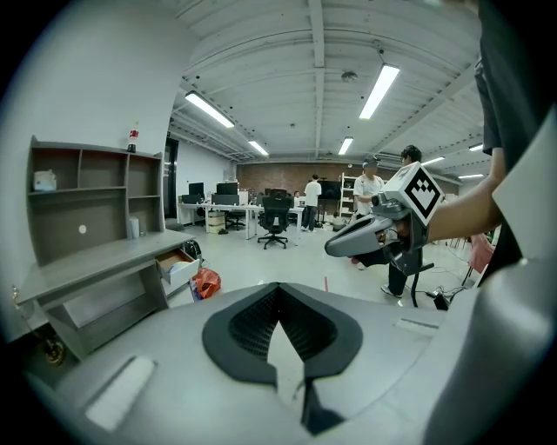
Relative to the camera, the drawer at pixel <178, 264> sits at a depth of 2 feet.
The surface at <231, 150> lies at roughly 15 feet from the camera.
Of the pair the surface at <344, 192> and the surface at <211, 145>, the one farther out is the surface at <344, 192>.
